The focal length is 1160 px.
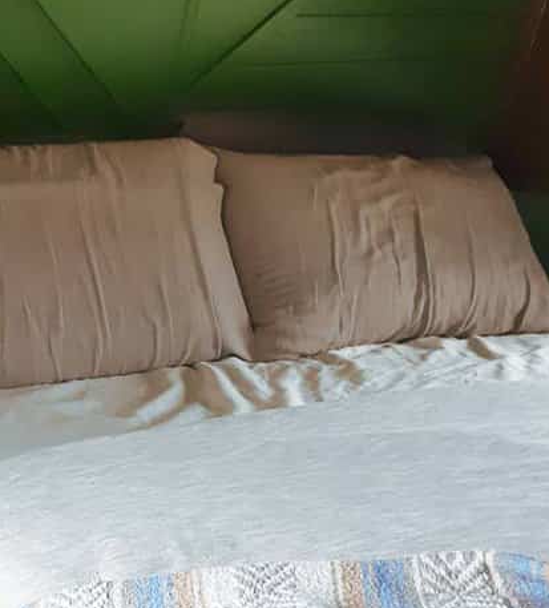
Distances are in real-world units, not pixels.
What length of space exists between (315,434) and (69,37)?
1107 mm

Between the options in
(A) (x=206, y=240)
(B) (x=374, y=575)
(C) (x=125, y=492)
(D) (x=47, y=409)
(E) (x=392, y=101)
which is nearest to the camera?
(B) (x=374, y=575)

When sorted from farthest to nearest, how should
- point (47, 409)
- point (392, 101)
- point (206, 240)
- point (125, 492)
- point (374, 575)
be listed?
point (392, 101) > point (206, 240) > point (47, 409) > point (125, 492) > point (374, 575)

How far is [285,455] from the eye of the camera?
153 cm

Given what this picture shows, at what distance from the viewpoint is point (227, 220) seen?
2319 millimetres

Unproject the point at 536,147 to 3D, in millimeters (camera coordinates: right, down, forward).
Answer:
(669, -405, 3011)

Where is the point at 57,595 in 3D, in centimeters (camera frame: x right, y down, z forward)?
(-20, 27, 110)

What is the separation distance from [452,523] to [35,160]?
1143mm

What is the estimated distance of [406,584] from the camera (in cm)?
111

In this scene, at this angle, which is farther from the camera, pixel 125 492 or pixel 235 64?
pixel 235 64

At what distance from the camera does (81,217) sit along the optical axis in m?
2.08

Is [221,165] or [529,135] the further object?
[529,135]

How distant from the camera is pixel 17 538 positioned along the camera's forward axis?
1.25m

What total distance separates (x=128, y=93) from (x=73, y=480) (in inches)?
50.3

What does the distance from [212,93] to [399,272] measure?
1.95 ft

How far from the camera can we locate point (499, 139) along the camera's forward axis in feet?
10.1

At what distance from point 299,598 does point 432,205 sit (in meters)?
1.53

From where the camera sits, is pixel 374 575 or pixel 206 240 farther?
pixel 206 240

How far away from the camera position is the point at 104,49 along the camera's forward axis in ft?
7.79

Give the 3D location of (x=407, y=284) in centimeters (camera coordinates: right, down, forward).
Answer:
(27, -4, 238)

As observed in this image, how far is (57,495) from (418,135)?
179cm

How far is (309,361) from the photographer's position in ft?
7.27

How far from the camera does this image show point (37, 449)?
1.63m
